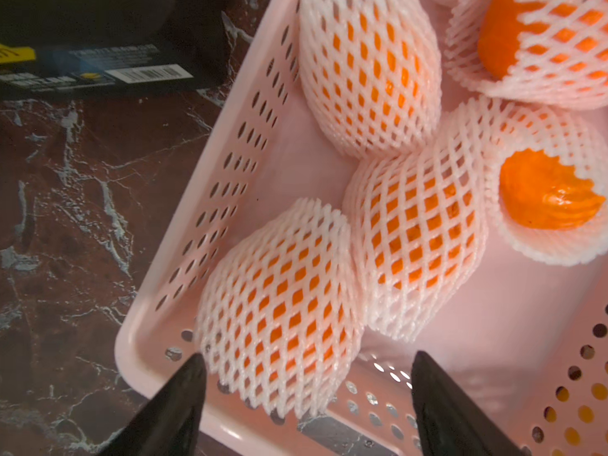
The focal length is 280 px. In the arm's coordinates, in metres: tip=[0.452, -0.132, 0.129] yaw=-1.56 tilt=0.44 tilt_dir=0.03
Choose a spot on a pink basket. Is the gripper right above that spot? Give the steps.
Pink basket: at (518, 338)
Spot straight below the gripper: (308, 325)
Offset right in the picture ≈ 0.147 m
Offset up in the picture ≈ -0.042 m
Picture right, in the arm's axes = (cos(yaw), sin(yaw)) = (cos(-1.56), sin(-1.56)) = (0.011, -1.000)
Picture up, in the arm's axes = (-sin(yaw), cos(yaw)) = (1.000, 0.011)
Move = offset right × picture right + offset up × picture up = 0.147 × (0.011, -1.000) + (-0.042) × (1.000, 0.011) = (-0.040, -0.147) m
New position = tip + move = (0.452, -0.132) + (-0.040, -0.147) = (0.412, -0.279) m
Length of the move = √((-0.040)² + (-0.147)²) = 0.152 m
Lined up (within 0.02 m)? 0.152 ≥ 0.02, so no
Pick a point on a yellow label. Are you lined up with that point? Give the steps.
Yellow label: at (5, 54)
Spot straight below the gripper: (308, 325)
Offset right in the picture ≈ -0.138 m
Offset up in the picture ≈ 0.114 m
Picture right, in the arm's axes = (cos(yaw), sin(yaw)) = (cos(-1.56), sin(-1.56)) = (0.011, -1.000)
Picture up, in the arm's axes = (-sin(yaw), cos(yaw)) = (1.000, 0.011)
Move = offset right × picture right + offset up × picture up = -0.138 × (0.011, -1.000) + 0.114 × (1.000, 0.011) = (0.112, 0.139) m
New position = tip + move = (0.452, -0.132) + (0.112, 0.139) = (0.564, 0.007) m
Length of the move = √(0.112² + 0.139²) = 0.179 m
Lined up (within 0.02 m)? 0.179 ≥ 0.02, so no
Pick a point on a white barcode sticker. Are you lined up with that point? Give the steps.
White barcode sticker: at (168, 72)
Spot straight below the gripper: (308, 325)
Offset right in the picture ≈ -0.079 m
Offset up in the picture ≈ 0.119 m
Picture right, in the arm's axes = (cos(yaw), sin(yaw)) = (cos(-1.56), sin(-1.56)) = (0.011, -1.000)
Picture up, in the arm's axes = (-sin(yaw), cos(yaw)) = (1.000, 0.011)
Move = offset right × picture right + offset up × picture up = -0.079 × (0.011, -1.000) + 0.119 × (1.000, 0.011) = (0.118, 0.080) m
New position = tip + move = (0.452, -0.132) + (0.118, 0.080) = (0.570, -0.052) m
Length of the move = √(0.118² + 0.080²) = 0.143 m
Lined up (within 0.02 m)? 0.143 ≥ 0.02, so no
